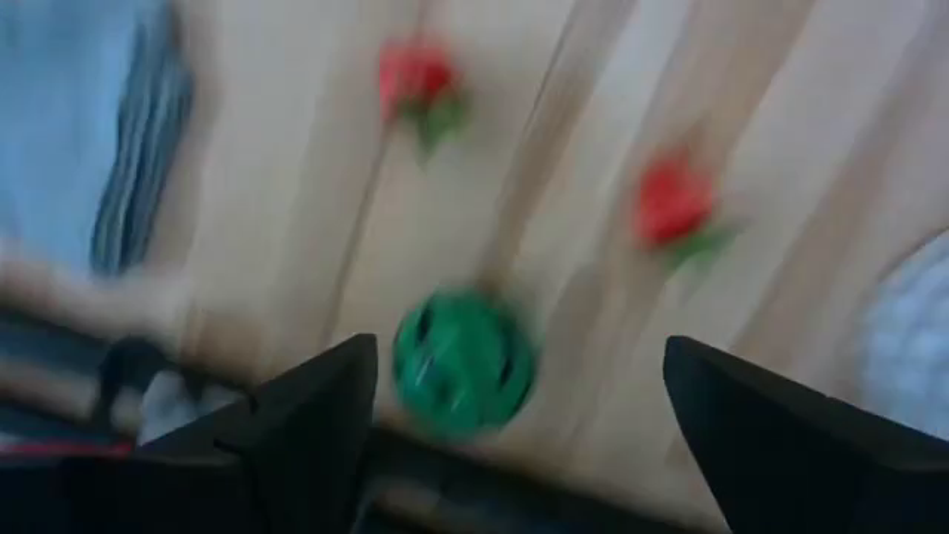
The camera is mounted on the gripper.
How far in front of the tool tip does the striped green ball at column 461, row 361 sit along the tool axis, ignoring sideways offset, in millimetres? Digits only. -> 69
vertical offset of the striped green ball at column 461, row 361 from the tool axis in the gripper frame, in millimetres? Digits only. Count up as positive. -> -42
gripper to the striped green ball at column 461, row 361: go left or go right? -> left
